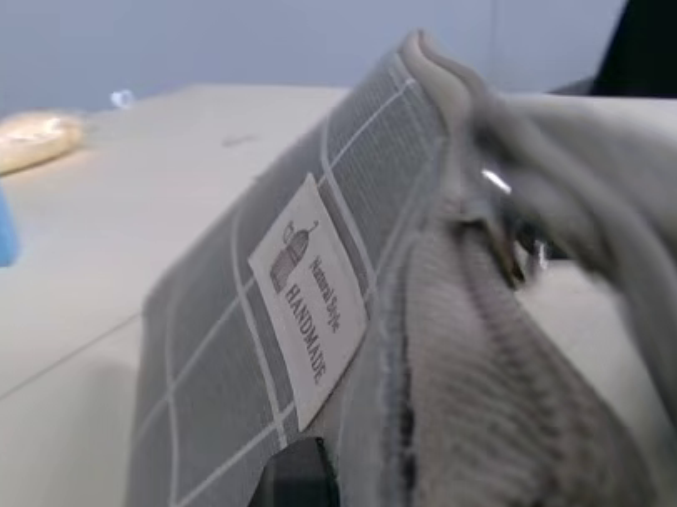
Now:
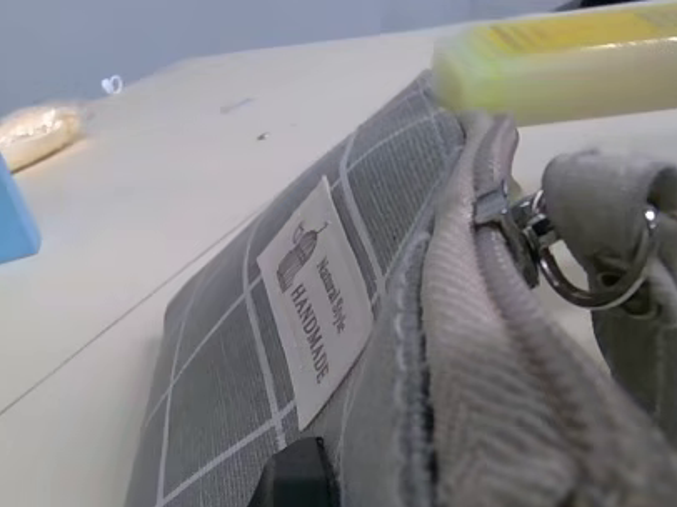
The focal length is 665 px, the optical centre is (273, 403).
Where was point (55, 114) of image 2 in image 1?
[57, 122]
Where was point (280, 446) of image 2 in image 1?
moved
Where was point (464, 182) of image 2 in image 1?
moved
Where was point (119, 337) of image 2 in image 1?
[77, 368]
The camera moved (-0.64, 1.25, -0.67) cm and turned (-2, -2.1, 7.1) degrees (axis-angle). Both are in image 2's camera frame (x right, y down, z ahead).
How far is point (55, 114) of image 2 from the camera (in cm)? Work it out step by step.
Same point in image 1: (57, 122)
Lens distortion: small
With the camera's turn undone = (57, 122) rotated by (2, 2.1, -7.1) degrees = (46, 126)
Shift in y = 126 - 114 = 12 px
Pixels from centre = 126 - 403 = -277 px
Depth = (focal length * move down - pixels from centre * move ahead) / shift = (665 * 1.25 - (-277) * (-0.67)) / 12 = (831.25 - 185.59) / 12 = 645.66 / 12 = 53.8 cm
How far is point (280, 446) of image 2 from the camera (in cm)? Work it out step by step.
Same point in image 1: it moved, so can't triangulate
Depth: about 11.7 cm
